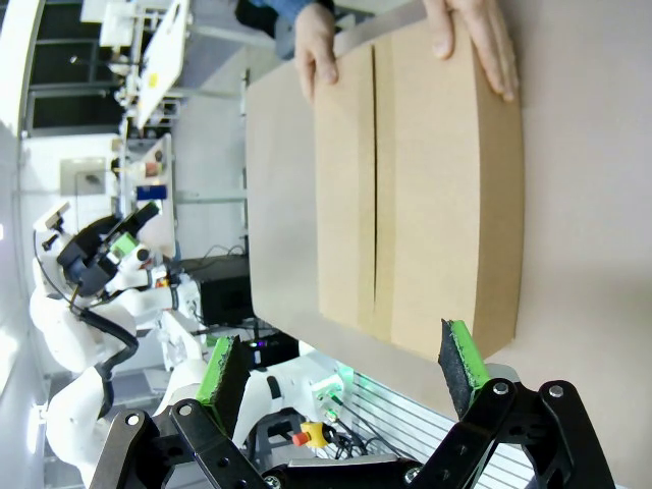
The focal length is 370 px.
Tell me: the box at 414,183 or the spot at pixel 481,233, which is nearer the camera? the spot at pixel 481,233
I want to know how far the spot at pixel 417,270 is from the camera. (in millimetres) 367 mm
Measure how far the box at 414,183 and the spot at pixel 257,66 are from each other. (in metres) 2.577 m
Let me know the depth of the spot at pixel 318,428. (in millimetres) 925 mm
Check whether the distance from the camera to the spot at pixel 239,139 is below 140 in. yep
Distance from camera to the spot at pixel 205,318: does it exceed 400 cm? nope
